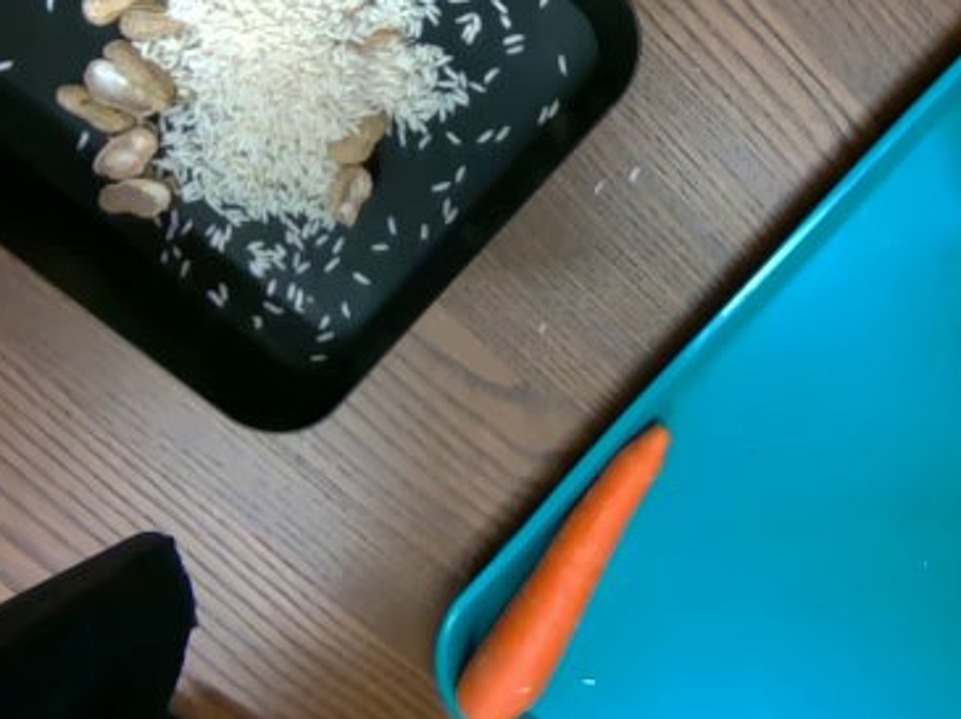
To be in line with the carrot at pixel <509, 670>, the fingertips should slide 3.3 cm to the left.
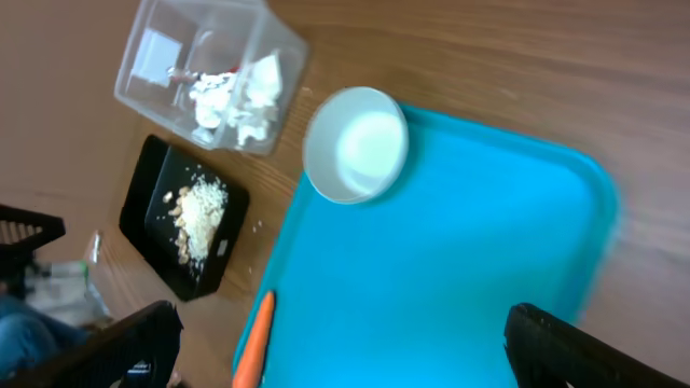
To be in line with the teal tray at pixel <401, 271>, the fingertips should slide 5.9 cm to the right.
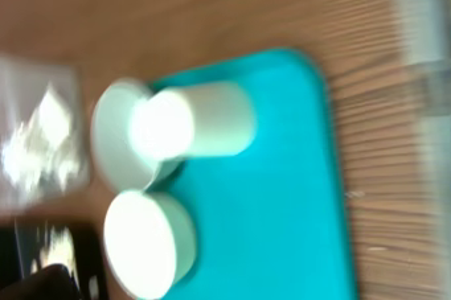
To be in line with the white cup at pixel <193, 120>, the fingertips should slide 7.1 cm to the left.
